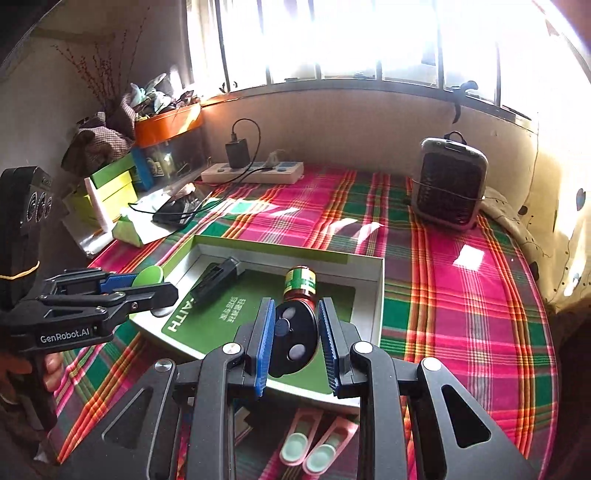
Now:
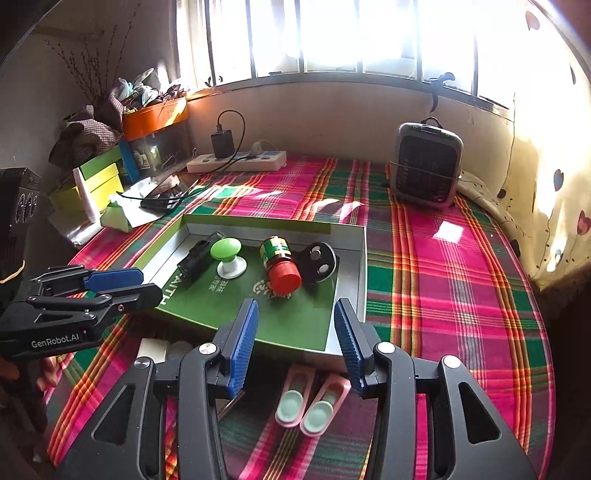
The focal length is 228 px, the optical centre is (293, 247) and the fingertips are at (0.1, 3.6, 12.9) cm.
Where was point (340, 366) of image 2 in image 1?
[347, 410]
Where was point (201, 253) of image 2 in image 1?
[213, 282]
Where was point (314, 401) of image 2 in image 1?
[318, 444]
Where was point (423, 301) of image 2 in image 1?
[437, 339]
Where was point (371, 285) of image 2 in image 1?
[386, 321]
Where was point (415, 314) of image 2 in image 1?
[428, 354]
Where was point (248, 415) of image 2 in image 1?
[254, 450]
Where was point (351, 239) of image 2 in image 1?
[369, 269]
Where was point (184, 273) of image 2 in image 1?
[196, 299]
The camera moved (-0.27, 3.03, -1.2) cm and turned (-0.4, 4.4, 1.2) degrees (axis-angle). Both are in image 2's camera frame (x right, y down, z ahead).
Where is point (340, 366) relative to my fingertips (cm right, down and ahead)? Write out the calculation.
Match in image 1: (347, 410)
Lens distortion: too large to triangulate
Depth ≈ 14.5 cm
Right of the camera ≈ 3.4 cm
Down from the camera ≈ 8.5 cm
From the fingertips = (right, down, depth) - fingertips = (3.4, 8.5, 14.5) - (0.1, 3.6, 12.9) = (3.3, 4.9, 1.6) cm
Between the fingers? no
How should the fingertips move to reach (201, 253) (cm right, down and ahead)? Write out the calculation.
Match in image 1: (213, 282)
Lens distortion: small
Without the rotation = (213, 282) rotated by (0.4, -4.4, -1.2) degrees = (194, 283)
Disparity in y = 283 - 253 = 30 px
Pixels from centre = 283 - 247 = 36 px
Depth = (focal length × move down - pixels from centre × move ahead) / disparity = (228 × 3.03 - 36 × (-1.2)) / 30 = (690.84 - (-43.2)) / 30 = 734.04 / 30 = 24.5 cm
Right of the camera ≈ -10.6 cm
Down from the camera ≈ 0.7 cm
From the fingertips = (right, down, depth) - fingertips = (-10.6, 0.7, 24.5) - (0.1, 3.6, 12.9) = (-10.7, -2.9, 11.6) cm
Between the fingers? no
